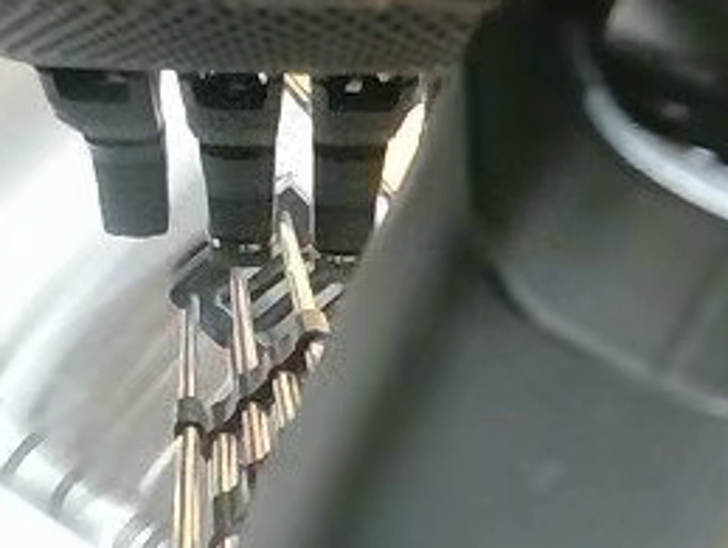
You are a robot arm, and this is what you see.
Query: Looking at this photo, what's the depth of point (569, 198), in cm?
Result: 6 cm
Query: Looking at this photo, what's the depth of point (358, 372), in cm?
Result: 7 cm
Query: I'd like the distance from the camera to point (338, 349). (Unit: cm)
Result: 7 cm
Query: How much is the distance from point (195, 40) to point (569, 198), in cm?
Result: 4 cm
Query: 17 cm — is point (195, 40) closer than that to the camera?
Result: Yes
Query: Tell me the distance between the camera and point (465, 510). (Unit: cm)
Result: 6 cm
Query: Distance of point (434, 282) from the lens, in cm?
Result: 6 cm
Query: I want to know how far point (355, 46) is from the camera. (Unit: cm)
Result: 8 cm
